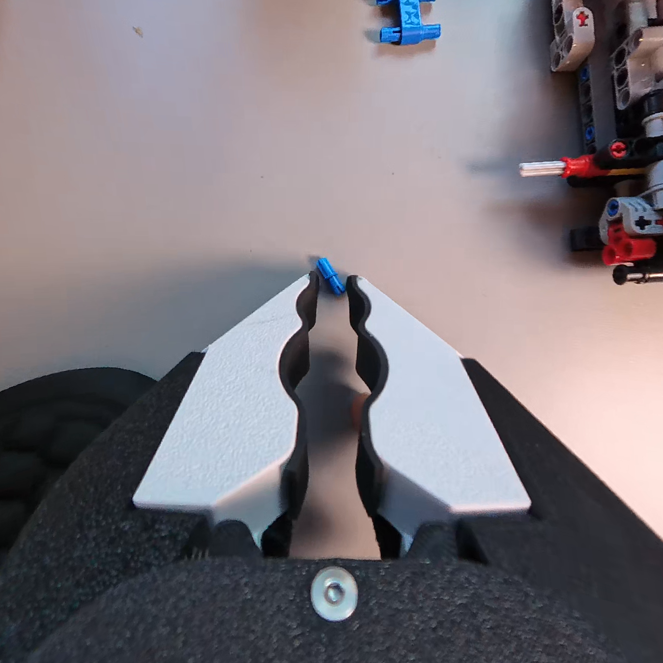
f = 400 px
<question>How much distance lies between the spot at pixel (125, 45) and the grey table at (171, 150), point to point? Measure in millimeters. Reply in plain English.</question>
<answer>Measured in 3D, the distance from the spot at pixel (125, 45) to the grey table at (171, 150) is 48 millimeters.</answer>
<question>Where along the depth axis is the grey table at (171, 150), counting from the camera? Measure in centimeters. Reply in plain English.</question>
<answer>The camera sees the grey table at (171, 150) at a depth of 15.7 centimeters.</answer>
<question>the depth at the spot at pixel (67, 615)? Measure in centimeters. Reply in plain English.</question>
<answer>The camera sees the spot at pixel (67, 615) at a depth of 5.3 centimeters.</answer>
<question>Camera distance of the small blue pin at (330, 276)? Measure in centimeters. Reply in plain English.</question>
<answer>The distance between the lens and the small blue pin at (330, 276) is 15.1 centimeters.</answer>
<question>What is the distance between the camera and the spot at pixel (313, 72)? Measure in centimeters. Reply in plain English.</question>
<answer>The spot at pixel (313, 72) appears at a camera distance of 15.7 centimeters.</answer>
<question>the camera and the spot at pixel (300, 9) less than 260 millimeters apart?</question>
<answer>Yes</answer>
